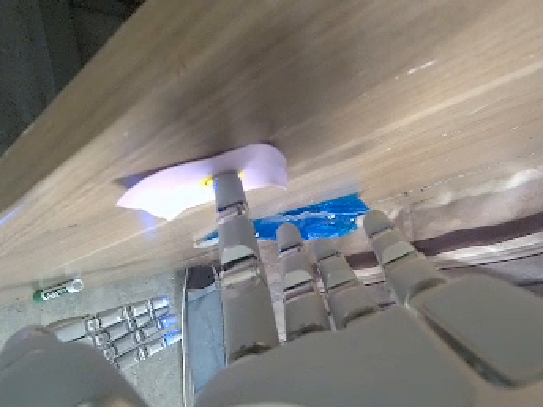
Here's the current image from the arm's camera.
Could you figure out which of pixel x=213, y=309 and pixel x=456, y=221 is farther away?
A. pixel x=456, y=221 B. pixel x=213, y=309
B
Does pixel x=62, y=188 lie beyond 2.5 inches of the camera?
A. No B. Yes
B
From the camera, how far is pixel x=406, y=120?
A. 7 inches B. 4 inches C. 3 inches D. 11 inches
A
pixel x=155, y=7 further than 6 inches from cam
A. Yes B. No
B
